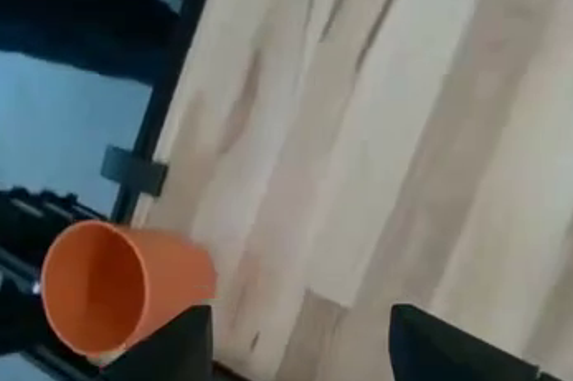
Input: Does the orange plastic cup at (x=123, y=287) lie on the left-hand or right-hand side of the gripper?
Output: Left
Input: In the direction the gripper is pointing, how far off is the orange plastic cup at (x=123, y=287)? I need it in centimetres.
Output: 26.1 cm
